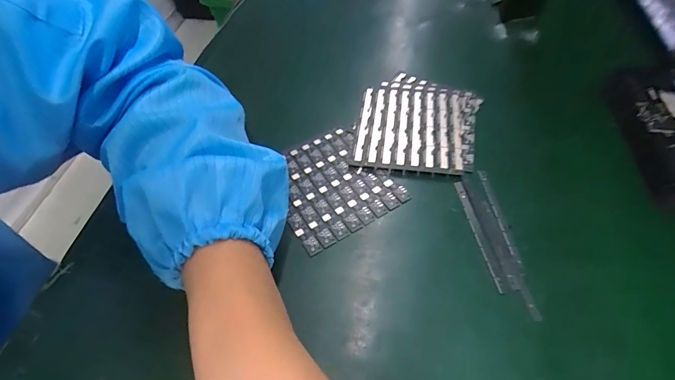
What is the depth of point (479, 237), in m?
0.271
